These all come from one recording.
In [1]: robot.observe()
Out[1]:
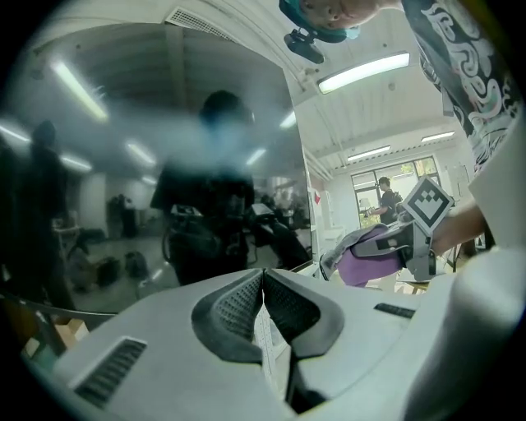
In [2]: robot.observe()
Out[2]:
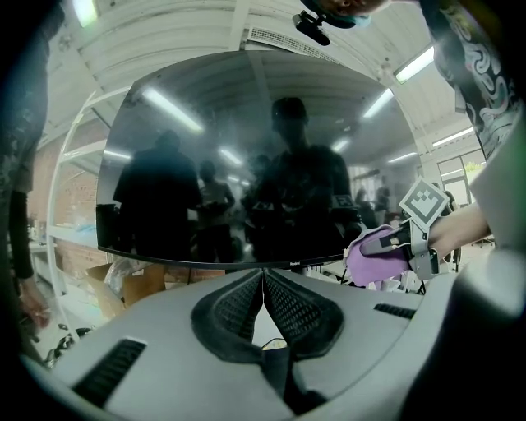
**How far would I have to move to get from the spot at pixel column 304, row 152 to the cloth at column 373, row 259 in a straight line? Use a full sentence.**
The actual distance between the spot at pixel column 304, row 152 and the cloth at column 373, row 259 is close to 26.7 cm.

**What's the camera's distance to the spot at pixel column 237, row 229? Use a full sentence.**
Seen from the camera, the spot at pixel column 237, row 229 lies at a depth of 25.8 cm.

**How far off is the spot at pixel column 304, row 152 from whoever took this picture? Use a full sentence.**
The photo places the spot at pixel column 304, row 152 at a depth of 23.3 cm.

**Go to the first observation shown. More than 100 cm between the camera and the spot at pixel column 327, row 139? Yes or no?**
Yes

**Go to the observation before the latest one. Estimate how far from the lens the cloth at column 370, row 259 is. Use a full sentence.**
The cloth at column 370, row 259 has a depth from the camera of 19.3 cm.

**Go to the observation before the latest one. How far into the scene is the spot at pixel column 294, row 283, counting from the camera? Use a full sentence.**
The photo places the spot at pixel column 294, row 283 at a depth of 7.5 cm.

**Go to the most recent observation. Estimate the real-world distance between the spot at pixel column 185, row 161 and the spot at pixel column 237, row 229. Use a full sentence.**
Measured point to point, the spot at pixel column 185, row 161 and the spot at pixel column 237, row 229 are 19.0 cm apart.

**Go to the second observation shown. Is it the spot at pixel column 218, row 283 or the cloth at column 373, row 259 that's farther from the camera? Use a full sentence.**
Of the spot at pixel column 218, row 283 and the cloth at column 373, row 259, the more distant from the viewpoint is the cloth at column 373, row 259.

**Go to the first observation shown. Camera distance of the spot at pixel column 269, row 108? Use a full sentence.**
As far as I can tell, the spot at pixel column 269, row 108 is 26.7 cm from the camera.

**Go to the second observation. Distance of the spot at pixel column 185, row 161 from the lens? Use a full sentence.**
The depth of the spot at pixel column 185, row 161 is 24.1 cm.

